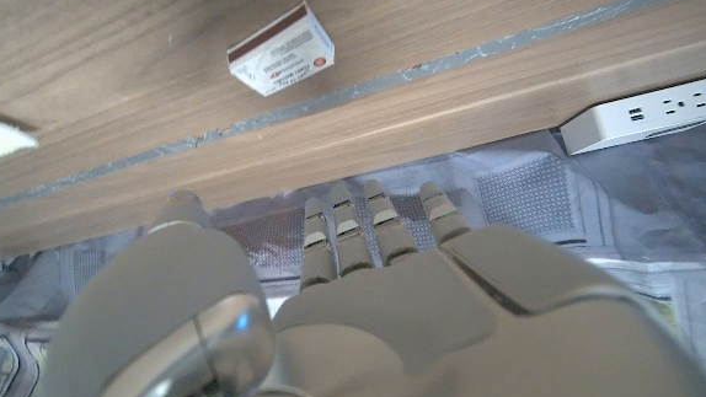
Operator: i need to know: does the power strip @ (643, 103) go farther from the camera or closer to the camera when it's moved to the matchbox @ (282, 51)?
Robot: Closer.
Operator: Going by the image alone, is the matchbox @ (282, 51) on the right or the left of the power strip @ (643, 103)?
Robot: Left.
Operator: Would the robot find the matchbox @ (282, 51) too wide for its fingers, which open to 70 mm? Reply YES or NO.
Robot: NO.
